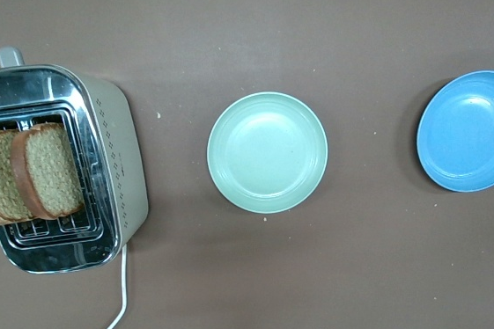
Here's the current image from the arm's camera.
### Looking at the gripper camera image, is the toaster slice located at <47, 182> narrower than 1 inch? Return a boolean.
False

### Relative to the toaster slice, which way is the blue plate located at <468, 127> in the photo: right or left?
Right.

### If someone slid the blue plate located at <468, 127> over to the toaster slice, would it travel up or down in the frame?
Down.

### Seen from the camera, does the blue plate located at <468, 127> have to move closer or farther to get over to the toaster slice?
Closer.

